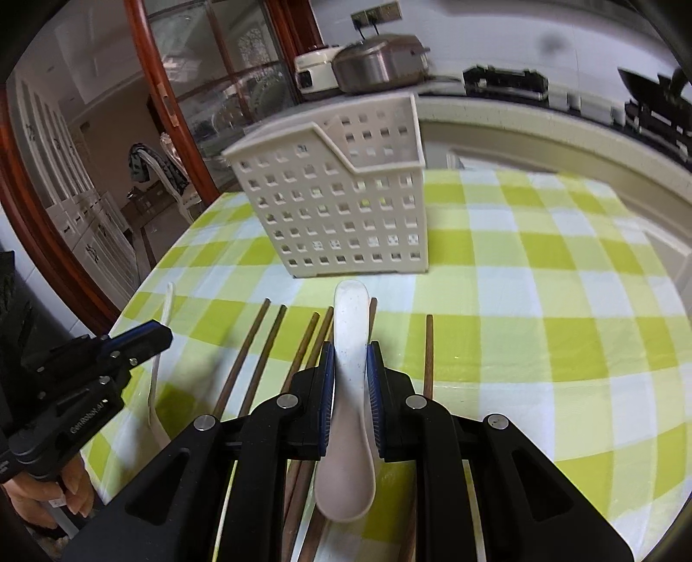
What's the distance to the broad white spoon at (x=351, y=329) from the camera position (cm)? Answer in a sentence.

The distance between the lens and the broad white spoon at (x=351, y=329) is 11.7 centimetres.

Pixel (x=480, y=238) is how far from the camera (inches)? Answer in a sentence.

Pixel (x=480, y=238) sits 9.9 inches from the camera.

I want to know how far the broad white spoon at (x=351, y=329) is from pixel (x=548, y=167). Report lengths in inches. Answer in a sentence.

The broad white spoon at (x=351, y=329) and pixel (x=548, y=167) are 18.9 inches apart.

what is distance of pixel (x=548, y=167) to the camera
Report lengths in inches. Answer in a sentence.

From where the picture was taken, pixel (x=548, y=167) is about 13.5 inches away.

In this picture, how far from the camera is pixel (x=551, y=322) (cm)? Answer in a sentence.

The distance from the camera to pixel (x=551, y=322) is 16.7 centimetres.

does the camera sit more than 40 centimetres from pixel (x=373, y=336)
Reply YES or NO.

NO

